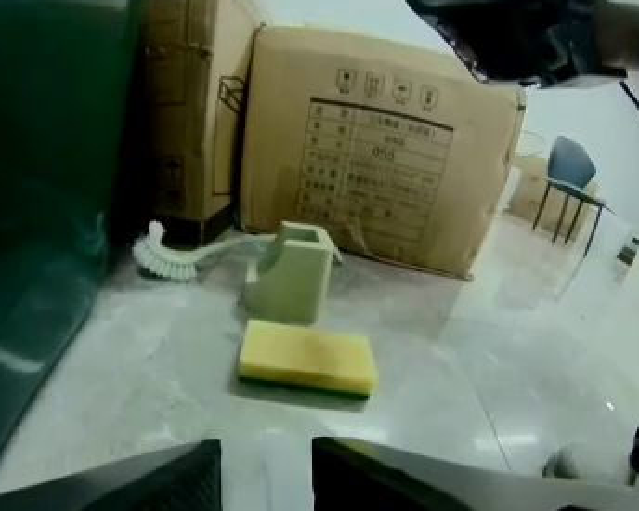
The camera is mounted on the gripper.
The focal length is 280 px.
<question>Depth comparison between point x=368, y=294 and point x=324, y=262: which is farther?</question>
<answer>point x=368, y=294</answer>
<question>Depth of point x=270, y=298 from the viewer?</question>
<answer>37.3 cm</answer>
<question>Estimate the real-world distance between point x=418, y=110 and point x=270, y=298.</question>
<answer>45.2 cm</answer>
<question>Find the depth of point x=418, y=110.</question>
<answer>52.8 cm</answer>
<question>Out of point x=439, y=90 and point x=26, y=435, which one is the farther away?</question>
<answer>point x=439, y=90</answer>
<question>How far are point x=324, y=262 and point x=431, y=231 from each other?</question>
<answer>35.9 cm</answer>
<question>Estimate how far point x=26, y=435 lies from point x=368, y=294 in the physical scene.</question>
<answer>51.4 cm</answer>
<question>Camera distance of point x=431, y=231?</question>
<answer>62.1 cm</answer>
